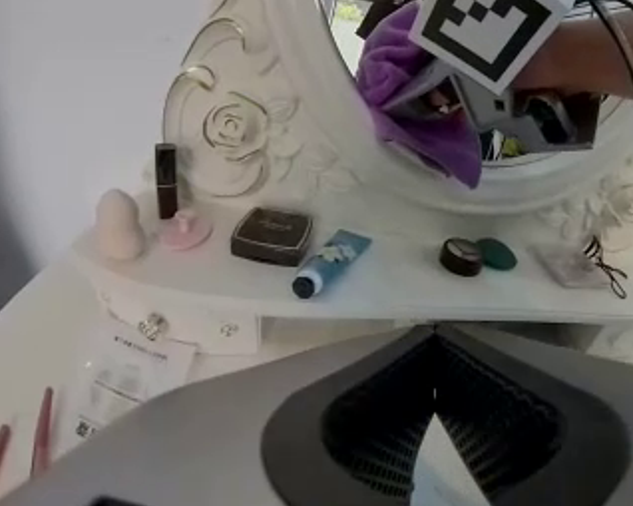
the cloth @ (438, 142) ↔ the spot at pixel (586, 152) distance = 20.5 centimetres.
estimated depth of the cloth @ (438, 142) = 25.3 centimetres.
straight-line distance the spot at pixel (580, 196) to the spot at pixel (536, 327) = 18.1 centimetres.
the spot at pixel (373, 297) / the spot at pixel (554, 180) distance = 24.8 centimetres.
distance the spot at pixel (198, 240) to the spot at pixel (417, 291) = 20.8 centimetres.
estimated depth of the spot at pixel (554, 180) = 26.2 centimetres.
